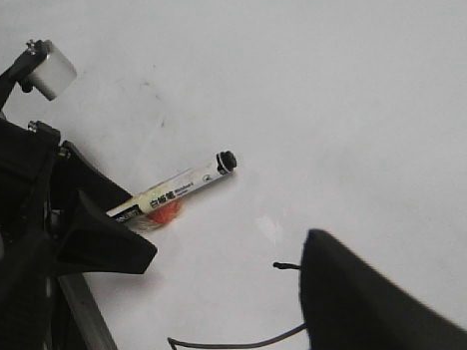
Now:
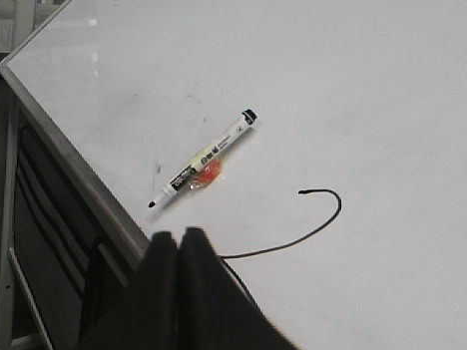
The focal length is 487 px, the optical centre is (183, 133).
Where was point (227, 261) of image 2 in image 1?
[178, 349]
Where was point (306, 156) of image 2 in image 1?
[288, 208]
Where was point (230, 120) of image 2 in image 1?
[193, 130]
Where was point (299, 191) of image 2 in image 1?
[274, 264]
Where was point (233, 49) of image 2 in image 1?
[203, 19]
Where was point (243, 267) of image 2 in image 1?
out of view
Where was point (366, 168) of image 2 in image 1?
[368, 246]
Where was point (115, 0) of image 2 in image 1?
out of view
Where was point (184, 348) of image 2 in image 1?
on the gripper
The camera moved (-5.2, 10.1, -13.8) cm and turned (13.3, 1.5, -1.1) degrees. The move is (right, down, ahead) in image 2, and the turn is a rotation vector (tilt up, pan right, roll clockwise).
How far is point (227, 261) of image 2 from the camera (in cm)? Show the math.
In image 1: (178, 349)
Lens distortion: small
Without the rotation = (178, 349) rotated by (-13.3, -1.5, 1.1) degrees = (158, 503)
Shift in y = 503 - 261 = 242 px
Pixels from centre = 503 - 133 = 370 px
Depth = (focal length · move down - pixels from centre · move ahead) / shift = (487 · 10.1 - 370 · (-13.8)) / 242 = (4918.7 - (-5106)) / 242 = 10024.7 / 242 = 41.4 cm
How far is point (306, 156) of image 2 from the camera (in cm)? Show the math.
In image 1: (288, 208)
Lens distortion: small
Without the rotation = (288, 208) rotated by (-13.3, -1.5, 1.1) degrees = (279, 332)
Shift in y = 332 - 156 = 176 px
Pixels from centre = 332 - 133 = 199 px
Depth = (focal length · move down - pixels from centre · move ahead) / shift = (487 · 10.1 - 199 · (-13.8)) / 176 = (4918.7 - (-2746.2)) / 176 = 7664.9 / 176 = 43.6 cm
